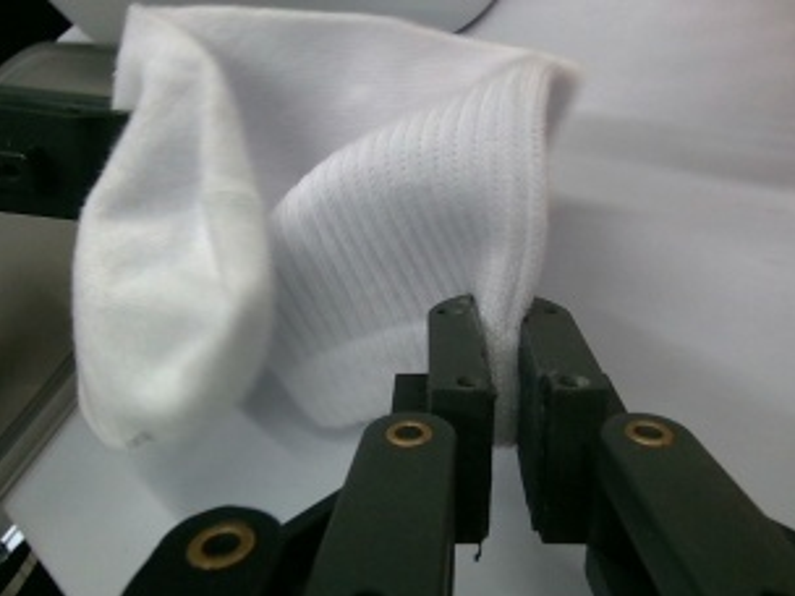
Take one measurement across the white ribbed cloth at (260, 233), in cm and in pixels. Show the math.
Actual size ≈ 7.6 cm
Endpoints: (87, 203), (535, 282)
Size in pixels = √((535 − 87)² + (282 − 203)²) = 455 px
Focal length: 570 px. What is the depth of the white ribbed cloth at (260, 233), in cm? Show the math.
Distance = focal length × actual size ÷ size in pixels = 570 × 7.6 ÷ 455 = 9.5 cm
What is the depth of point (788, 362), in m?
0.104
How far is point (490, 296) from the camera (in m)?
0.093
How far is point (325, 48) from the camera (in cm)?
10.4
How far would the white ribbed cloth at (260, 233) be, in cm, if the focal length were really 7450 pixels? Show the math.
Distance = focal length × actual size ÷ size in pixels = 7450 × 7.6 ÷ 455 = 124.4 cm
